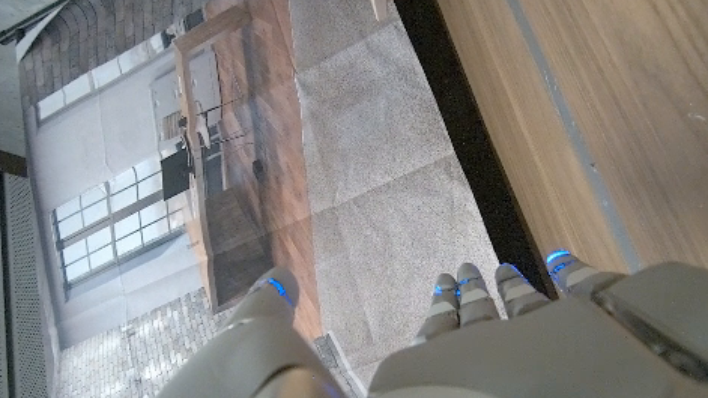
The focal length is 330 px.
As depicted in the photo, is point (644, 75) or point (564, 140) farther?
point (564, 140)

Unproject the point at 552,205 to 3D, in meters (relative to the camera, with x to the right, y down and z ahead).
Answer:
(0.207, 0.006, 0.326)

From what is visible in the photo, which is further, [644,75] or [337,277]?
[337,277]

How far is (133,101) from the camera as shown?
28.35 inches

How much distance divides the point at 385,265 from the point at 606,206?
29.4 centimetres

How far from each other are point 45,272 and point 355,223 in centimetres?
61.6

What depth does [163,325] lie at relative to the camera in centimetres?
56.6

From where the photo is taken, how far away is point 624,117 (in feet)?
0.580

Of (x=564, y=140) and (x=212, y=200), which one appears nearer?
(x=564, y=140)

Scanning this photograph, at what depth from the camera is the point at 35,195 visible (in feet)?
2.440

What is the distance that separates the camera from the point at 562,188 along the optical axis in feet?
0.943

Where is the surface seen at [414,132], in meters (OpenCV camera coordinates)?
(0.093, -0.089, 0.505)

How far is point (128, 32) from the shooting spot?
78.0 cm

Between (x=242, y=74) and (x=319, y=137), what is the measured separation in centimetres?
19.9

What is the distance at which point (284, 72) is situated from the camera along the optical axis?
2.011 ft

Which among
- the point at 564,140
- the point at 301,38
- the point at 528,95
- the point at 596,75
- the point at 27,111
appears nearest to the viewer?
the point at 596,75

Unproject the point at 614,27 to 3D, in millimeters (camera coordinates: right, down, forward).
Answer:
(134, -80, 167)

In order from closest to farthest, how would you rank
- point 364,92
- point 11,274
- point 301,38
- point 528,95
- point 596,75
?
point 596,75
point 528,95
point 364,92
point 301,38
point 11,274

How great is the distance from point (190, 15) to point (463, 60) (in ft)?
1.778

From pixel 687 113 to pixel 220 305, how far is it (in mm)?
571

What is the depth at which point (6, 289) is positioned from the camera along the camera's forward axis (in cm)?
118.0

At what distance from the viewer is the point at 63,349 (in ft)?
2.050

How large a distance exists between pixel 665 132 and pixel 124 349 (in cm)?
73.4
